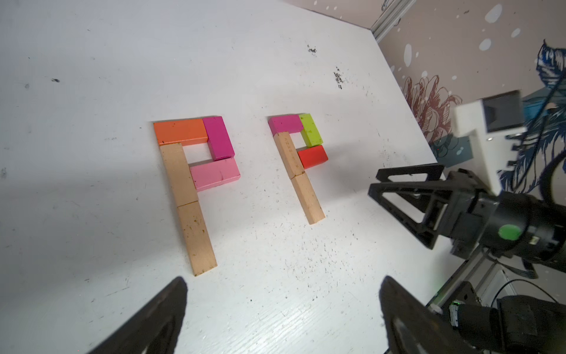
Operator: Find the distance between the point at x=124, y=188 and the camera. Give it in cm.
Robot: 22.4 centimetres
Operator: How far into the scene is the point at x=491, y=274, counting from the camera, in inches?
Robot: 20.0 inches
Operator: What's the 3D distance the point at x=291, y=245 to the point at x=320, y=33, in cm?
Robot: 51.8 centimetres
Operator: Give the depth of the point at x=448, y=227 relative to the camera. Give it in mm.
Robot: 193 millimetres
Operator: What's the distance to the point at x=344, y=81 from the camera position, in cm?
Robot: 50.4 centimetres
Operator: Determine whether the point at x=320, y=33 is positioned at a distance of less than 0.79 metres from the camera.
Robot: yes
